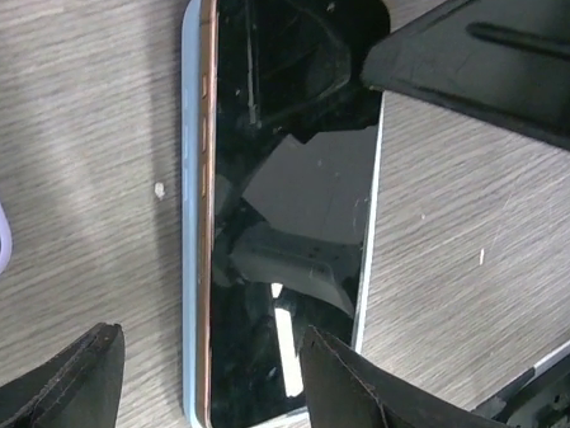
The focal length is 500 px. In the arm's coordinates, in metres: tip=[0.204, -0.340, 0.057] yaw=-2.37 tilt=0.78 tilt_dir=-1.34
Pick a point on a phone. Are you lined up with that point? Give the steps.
Phone: pixel (282, 120)
Where the gripper would land, going straight down: (160, 303)
Error right in the picture ≈ 0.037 m
Error up in the picture ≈ 0.066 m
Picture right, in the arm's axes = (cos(yaw), sin(yaw)) = (cos(-2.37), sin(-2.37)) = (-0.717, -0.697)
Picture up, in the arm's axes = (-sin(yaw), cos(yaw)) = (0.697, -0.717)
Move = error right × picture right + error up × picture up = 0.037 × (-0.717, -0.697) + 0.066 × (0.697, -0.717) = (0.019, -0.073) m
Target = tip + move = (0.204, -0.340) + (0.019, -0.073) = (0.223, -0.413) m
Distance to move = √(0.019² + (-0.073)²) = 0.075 m
Lined up (within 0.02 m)? 0.075 ≥ 0.02, so no
